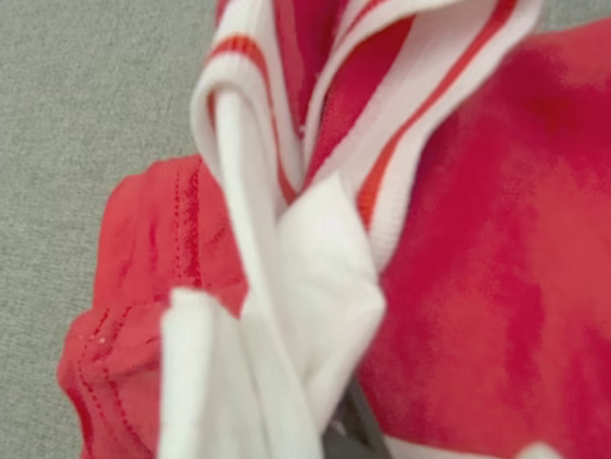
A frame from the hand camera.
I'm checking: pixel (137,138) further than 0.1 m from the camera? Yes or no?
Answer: yes
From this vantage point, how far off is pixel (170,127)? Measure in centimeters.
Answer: 21.1 cm
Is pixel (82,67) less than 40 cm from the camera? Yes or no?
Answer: yes
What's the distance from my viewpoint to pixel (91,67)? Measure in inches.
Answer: 9.6 in
